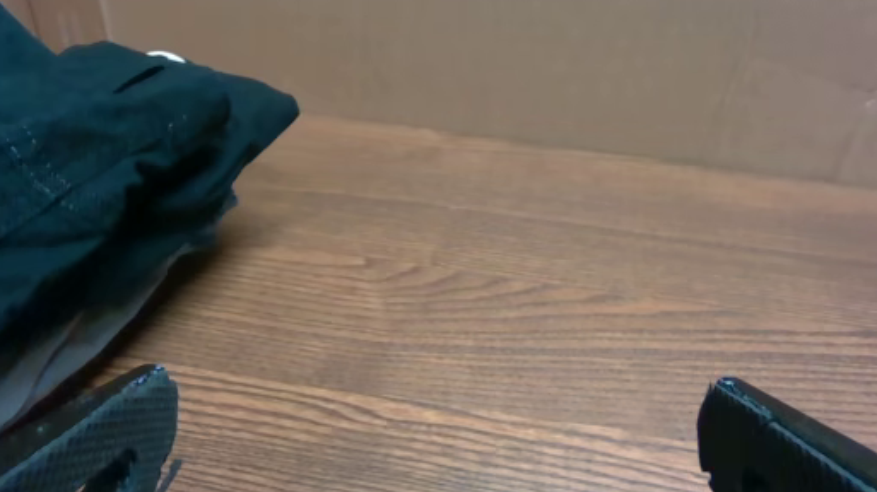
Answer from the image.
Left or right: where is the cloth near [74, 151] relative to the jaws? left
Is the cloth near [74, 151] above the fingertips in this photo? yes
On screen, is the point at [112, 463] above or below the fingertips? below
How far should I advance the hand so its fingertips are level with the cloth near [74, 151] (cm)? 13.3 cm
